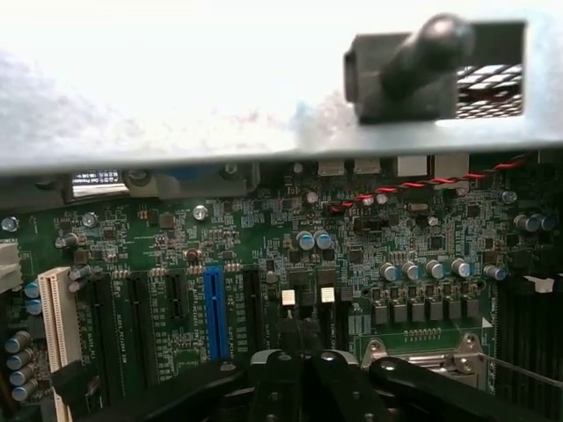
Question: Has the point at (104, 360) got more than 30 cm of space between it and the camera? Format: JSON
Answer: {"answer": false}

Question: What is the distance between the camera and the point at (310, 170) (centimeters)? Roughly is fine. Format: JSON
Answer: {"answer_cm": 18}

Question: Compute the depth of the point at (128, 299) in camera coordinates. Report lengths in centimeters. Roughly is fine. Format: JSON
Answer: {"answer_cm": 18}

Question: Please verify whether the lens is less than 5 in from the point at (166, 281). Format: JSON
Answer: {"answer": false}

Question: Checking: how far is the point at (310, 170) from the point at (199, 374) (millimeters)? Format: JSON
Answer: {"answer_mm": 119}

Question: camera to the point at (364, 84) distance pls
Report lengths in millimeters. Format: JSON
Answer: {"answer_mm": 35}

